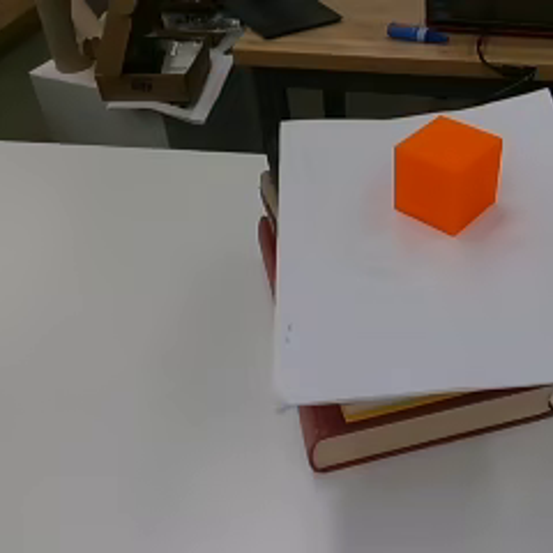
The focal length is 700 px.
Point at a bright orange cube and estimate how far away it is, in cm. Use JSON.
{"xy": [445, 171], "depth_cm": 42.8}
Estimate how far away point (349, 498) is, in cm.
46.4
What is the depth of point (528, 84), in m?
1.213
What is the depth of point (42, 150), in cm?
79.4
